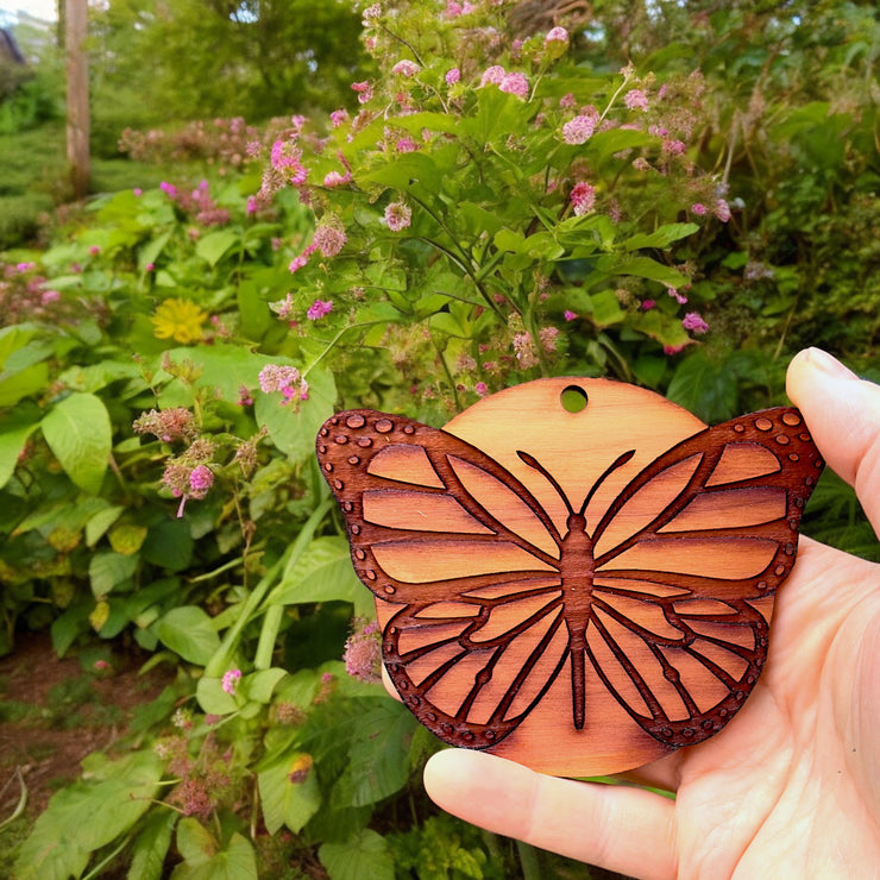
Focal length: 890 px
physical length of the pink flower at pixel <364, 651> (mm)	31
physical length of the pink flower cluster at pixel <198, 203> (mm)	90
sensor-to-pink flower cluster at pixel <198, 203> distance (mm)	1032
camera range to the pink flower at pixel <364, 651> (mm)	453
